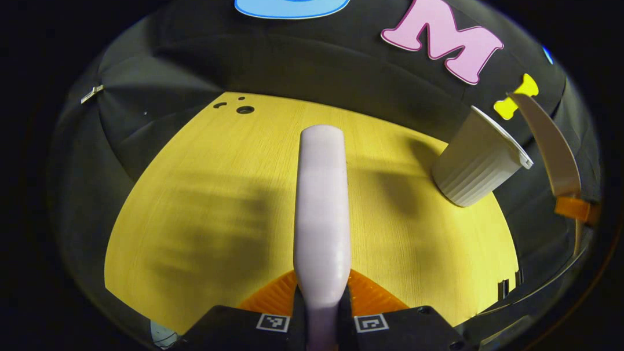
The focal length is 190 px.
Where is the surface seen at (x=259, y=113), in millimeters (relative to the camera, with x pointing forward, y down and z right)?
(491, -203, -151)

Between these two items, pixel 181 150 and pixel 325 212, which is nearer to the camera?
pixel 325 212

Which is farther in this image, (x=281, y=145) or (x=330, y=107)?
(x=330, y=107)

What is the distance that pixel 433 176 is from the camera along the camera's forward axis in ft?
1.444

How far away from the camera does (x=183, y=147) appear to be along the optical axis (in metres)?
0.354

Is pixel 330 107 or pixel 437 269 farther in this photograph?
pixel 330 107

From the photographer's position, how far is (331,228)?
109mm

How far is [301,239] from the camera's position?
107 mm

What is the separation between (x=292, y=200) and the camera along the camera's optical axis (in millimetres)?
313

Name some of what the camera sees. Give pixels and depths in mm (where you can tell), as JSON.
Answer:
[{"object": "yellow desktop", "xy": [214, 205], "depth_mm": 277}, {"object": "dark bracket", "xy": [503, 289]}, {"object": "ribbed white garbage bin", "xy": [477, 158], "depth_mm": 299}, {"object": "pale lilac broom", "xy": [322, 205], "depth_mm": 116}, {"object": "dustpan", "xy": [553, 147]}]

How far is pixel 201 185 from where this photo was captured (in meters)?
0.299

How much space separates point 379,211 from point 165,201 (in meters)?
0.406

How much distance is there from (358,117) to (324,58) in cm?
25.2

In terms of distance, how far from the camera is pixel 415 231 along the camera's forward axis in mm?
309

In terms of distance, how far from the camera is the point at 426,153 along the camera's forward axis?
1.712 ft

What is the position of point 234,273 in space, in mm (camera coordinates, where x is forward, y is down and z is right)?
(207, 152, -110)

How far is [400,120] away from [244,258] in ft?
2.171

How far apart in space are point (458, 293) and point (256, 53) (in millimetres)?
850
